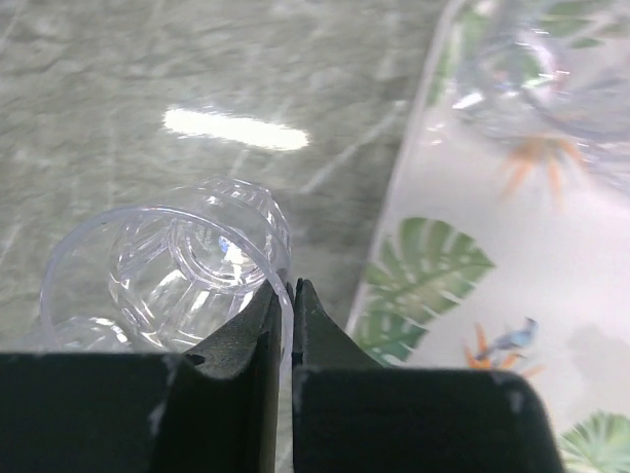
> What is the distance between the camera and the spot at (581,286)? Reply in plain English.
About 262 millimetres from the camera.
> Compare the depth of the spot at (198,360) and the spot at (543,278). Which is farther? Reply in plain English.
The spot at (543,278) is the farther one.
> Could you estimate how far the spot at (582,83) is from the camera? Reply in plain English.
Its depth is about 242 millimetres.
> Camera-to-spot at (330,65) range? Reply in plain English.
I'd say 242 millimetres.
